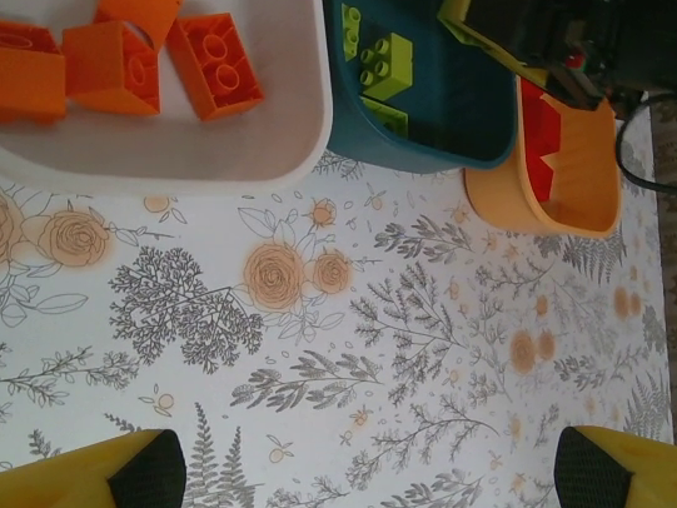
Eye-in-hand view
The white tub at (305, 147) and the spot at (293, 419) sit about 6 inches from each other.
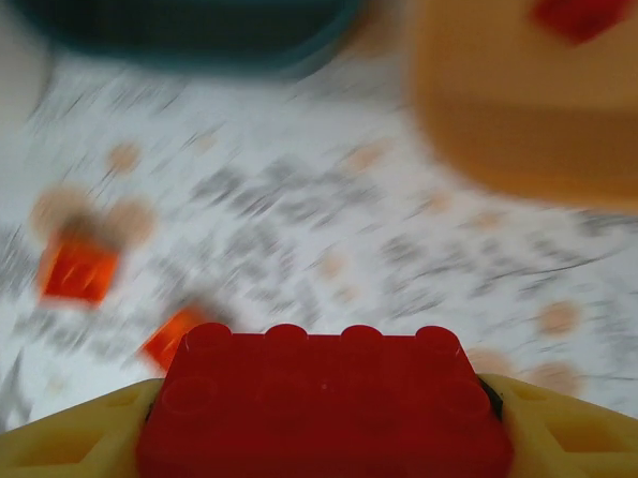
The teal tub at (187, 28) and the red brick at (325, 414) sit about 9 inches from each other.
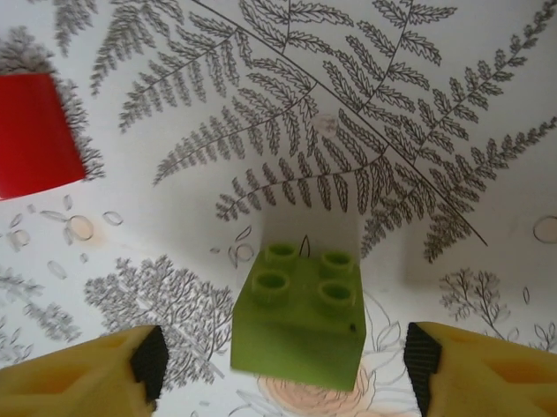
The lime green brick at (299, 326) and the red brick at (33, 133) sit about 4 inches from each other.
